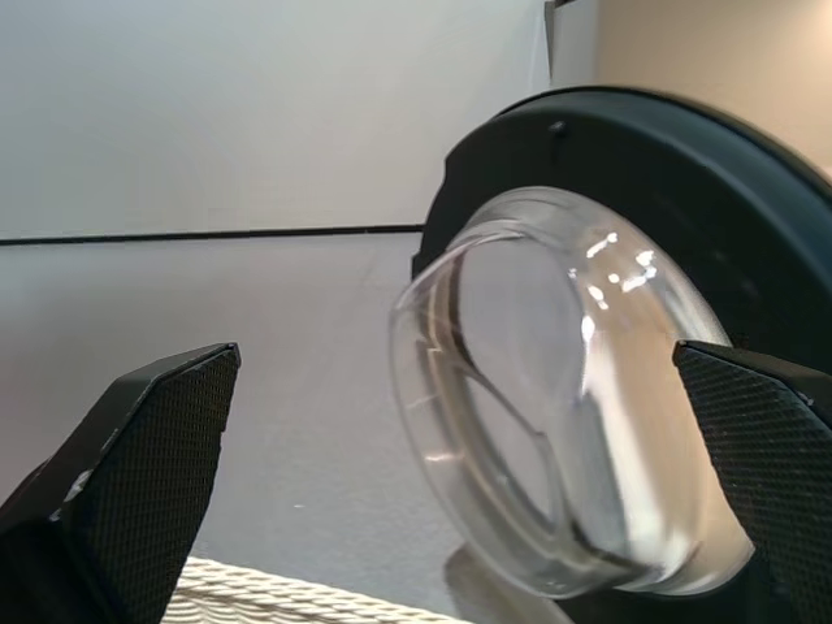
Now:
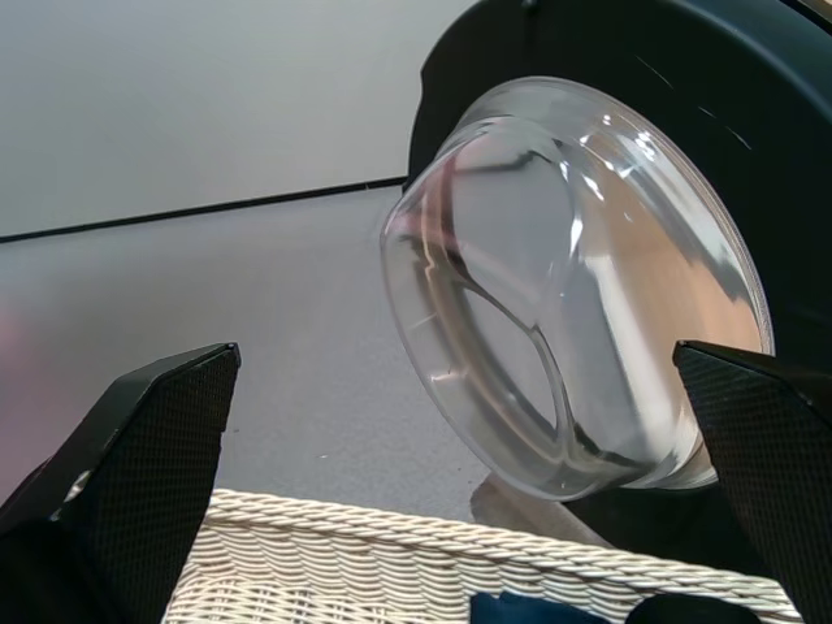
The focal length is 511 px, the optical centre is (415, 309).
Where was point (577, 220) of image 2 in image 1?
[585, 331]
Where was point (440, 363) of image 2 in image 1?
[436, 443]
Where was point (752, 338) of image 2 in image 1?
hidden
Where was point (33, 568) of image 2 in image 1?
on the gripper
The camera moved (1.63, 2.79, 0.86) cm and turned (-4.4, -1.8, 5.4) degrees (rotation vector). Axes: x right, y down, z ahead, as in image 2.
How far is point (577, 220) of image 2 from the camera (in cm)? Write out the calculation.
Match in image 1: (585, 331)
Lens distortion: small
Corrected for the turn = (585, 331) rotated by (4.4, 1.8, -5.4) degrees = (603, 275)
Parallax in y = 275 - 220 = 55 px
Pixels from centre = 275 - 309 = -34 px
Depth = (focal length * move down - pixels from centre * move ahead) / parallax = (511 * 2.79 - (-34) * 0.86) / 55 = (1425.69 - (-29.24)) / 55 = 1454.93 / 55 = 26.5 cm
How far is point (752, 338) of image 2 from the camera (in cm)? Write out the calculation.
Match in image 1: hidden, so can't triangulate
Estimated depth ~ 22.2 cm
